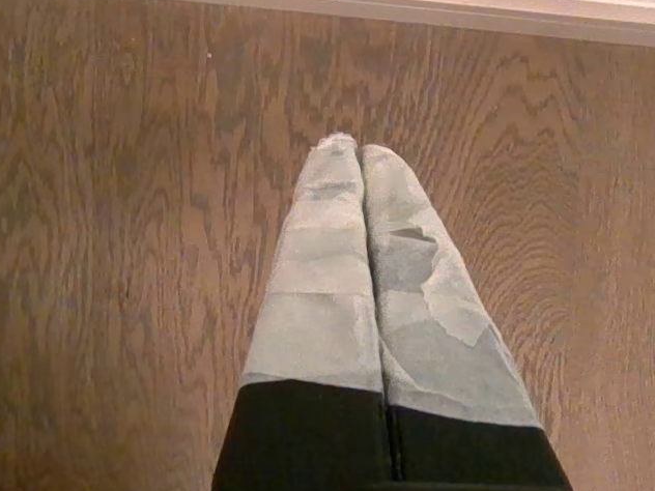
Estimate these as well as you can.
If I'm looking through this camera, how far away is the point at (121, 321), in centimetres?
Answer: 60.3 centimetres
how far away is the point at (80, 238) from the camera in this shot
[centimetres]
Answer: 59.7 centimetres
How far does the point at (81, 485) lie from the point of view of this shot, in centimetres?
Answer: 60.7 centimetres
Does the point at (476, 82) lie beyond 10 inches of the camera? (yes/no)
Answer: yes
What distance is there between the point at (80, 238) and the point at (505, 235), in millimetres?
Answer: 392 millimetres
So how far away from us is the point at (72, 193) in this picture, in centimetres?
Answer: 59.4 centimetres
